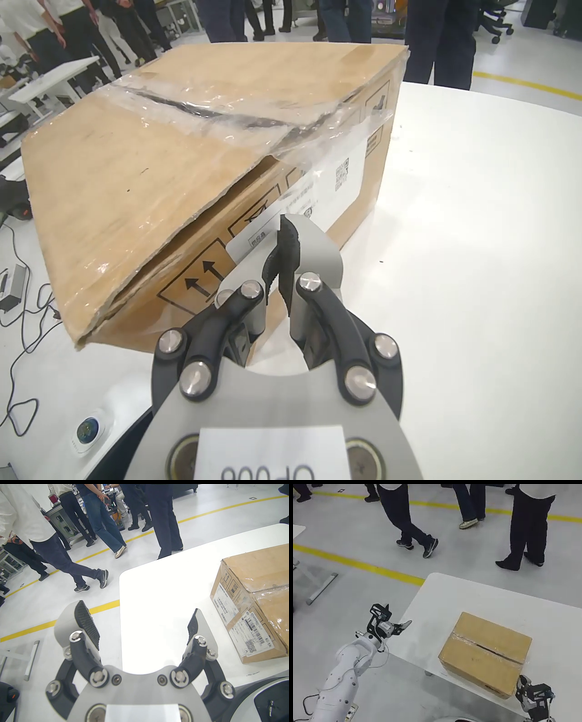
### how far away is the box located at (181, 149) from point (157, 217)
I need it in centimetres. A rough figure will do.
~5 cm

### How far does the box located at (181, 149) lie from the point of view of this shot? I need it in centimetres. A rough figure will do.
~12 cm

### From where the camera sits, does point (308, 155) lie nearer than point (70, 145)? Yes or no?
Yes

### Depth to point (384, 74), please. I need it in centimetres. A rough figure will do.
~13 cm

